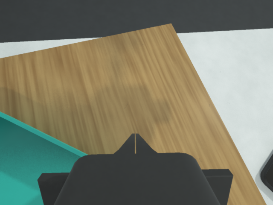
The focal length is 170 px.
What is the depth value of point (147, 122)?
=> 0.223 metres
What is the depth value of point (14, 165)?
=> 0.188 metres
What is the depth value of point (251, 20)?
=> 1.537 metres
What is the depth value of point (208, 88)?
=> 0.253 metres
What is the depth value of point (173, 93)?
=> 0.242 metres
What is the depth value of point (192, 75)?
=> 0.256 metres
